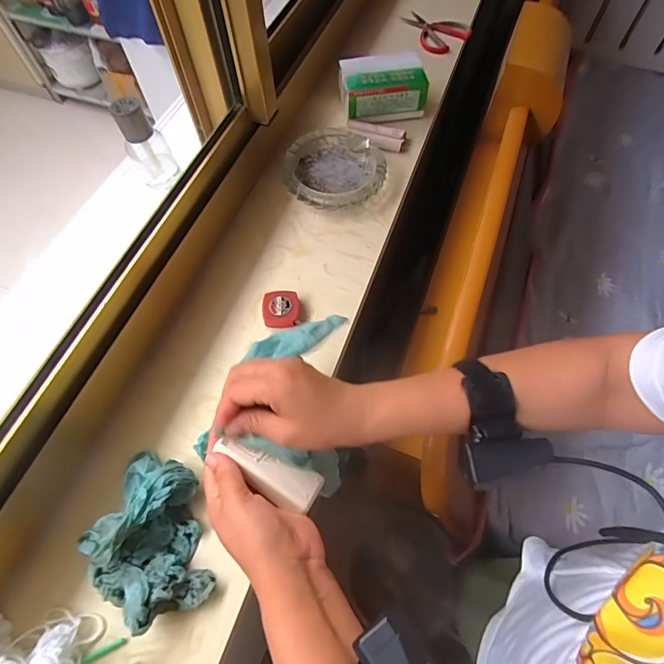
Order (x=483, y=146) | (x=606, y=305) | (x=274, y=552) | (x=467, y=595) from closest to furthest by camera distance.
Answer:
1. (x=274, y=552)
2. (x=467, y=595)
3. (x=483, y=146)
4. (x=606, y=305)

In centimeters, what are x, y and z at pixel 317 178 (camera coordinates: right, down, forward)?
(-2.3, -23.8, 62.5)

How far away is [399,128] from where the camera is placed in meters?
0.68

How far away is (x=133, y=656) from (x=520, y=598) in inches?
15.09

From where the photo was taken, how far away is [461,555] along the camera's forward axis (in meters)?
0.81

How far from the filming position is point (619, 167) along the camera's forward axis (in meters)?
1.34

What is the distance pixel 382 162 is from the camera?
2.012 ft

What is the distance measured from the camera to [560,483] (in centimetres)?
89.0

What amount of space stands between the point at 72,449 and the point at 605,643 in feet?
1.69

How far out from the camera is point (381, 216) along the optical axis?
1.988 ft

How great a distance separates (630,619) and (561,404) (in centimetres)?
15.1

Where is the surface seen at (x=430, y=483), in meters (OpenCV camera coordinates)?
(0.143, 0.221, 0.598)

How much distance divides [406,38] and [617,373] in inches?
35.03

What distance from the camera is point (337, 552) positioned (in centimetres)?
115.5

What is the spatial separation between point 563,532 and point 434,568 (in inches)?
17.47

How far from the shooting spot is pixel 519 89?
793 mm

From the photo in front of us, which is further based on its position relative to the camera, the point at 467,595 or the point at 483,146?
the point at 483,146

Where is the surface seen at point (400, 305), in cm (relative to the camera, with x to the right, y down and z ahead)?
(20.5, -8.1, 122.2)

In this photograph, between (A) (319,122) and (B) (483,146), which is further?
(B) (483,146)

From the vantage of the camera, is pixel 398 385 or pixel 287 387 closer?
pixel 287 387

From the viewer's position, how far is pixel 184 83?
52.7cm

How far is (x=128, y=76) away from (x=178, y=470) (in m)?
2.69

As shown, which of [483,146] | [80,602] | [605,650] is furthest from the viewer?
[483,146]
